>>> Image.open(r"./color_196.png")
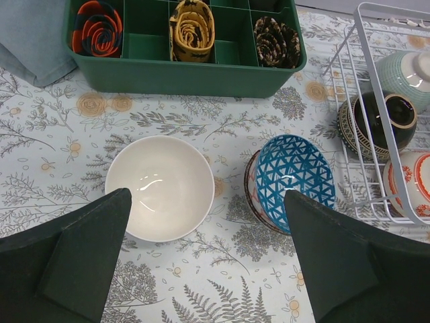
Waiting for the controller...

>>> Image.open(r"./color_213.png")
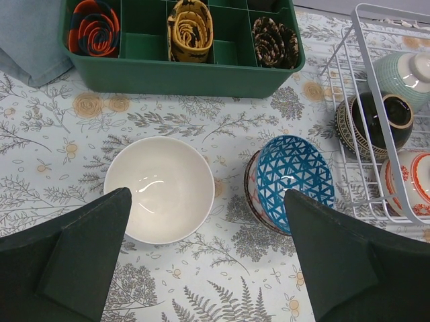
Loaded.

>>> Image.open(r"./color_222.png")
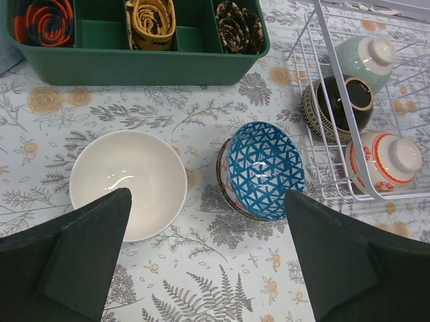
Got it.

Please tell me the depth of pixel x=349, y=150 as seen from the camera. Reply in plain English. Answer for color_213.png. About 396 millimeters.
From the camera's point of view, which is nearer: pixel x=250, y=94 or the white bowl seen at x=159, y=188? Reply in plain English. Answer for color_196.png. The white bowl seen at x=159, y=188 is nearer.
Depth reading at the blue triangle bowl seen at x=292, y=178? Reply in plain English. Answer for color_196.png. Roughly 352 millimeters from the viewpoint.
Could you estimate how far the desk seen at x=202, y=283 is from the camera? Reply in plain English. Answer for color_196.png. Looks like 321 millimeters.
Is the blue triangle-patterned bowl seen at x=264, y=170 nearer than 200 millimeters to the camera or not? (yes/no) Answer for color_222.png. No
